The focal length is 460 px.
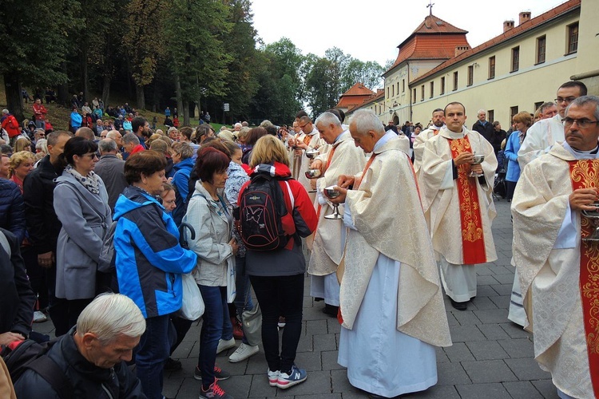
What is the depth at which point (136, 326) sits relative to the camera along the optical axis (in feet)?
6.93

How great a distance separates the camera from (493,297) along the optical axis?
18.2ft

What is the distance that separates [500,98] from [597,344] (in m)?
29.3

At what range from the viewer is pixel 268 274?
349cm

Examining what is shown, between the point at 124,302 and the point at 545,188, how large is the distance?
284 cm

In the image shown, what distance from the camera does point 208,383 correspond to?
11.5 feet

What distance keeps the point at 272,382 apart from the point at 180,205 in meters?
2.17

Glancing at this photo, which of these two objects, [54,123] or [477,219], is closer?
[477,219]

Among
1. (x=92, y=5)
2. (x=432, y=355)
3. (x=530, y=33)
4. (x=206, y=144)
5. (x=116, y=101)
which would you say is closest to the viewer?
(x=432, y=355)

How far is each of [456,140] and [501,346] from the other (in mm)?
2407

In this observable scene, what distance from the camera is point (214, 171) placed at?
3557mm

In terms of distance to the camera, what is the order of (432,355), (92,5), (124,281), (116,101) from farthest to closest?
(116,101)
(92,5)
(432,355)
(124,281)

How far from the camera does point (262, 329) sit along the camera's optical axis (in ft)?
12.1

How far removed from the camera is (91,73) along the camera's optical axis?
4372 centimetres

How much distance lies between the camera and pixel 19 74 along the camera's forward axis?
22641 millimetres

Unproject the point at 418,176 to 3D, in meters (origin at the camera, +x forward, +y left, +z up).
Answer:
(6.11, -1.56, 0.30)

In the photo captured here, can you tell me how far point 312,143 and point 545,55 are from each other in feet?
70.3

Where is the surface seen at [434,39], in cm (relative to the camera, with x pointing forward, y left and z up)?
(5019, -1454, 1730)

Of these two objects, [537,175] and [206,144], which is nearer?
[537,175]

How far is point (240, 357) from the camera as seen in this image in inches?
167

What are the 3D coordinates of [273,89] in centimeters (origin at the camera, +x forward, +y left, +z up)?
(6750, 377, 1596)

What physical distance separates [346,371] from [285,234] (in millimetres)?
1390
